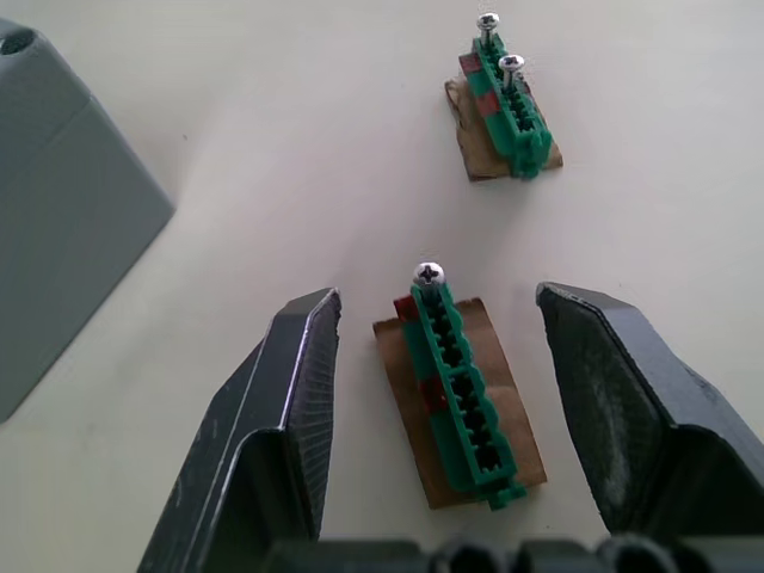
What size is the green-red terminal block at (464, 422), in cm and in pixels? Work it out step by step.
Actual size ≈ 4.5 cm
Edges: (417, 286), (495, 509)
Apparent size = √((495 - 417)² + (509 - 286)²) = 236 px
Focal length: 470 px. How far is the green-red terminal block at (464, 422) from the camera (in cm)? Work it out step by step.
Depth = focal length · actual size / apparent size = 470 · 4.5 / 236 = 9.0 cm
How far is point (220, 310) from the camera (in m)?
0.118
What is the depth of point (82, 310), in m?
0.120
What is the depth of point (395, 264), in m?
0.120
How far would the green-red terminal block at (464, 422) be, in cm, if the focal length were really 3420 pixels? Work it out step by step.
Depth = focal length · actual size / apparent size = 3420 · 4.5 / 236 = 65.2 cm
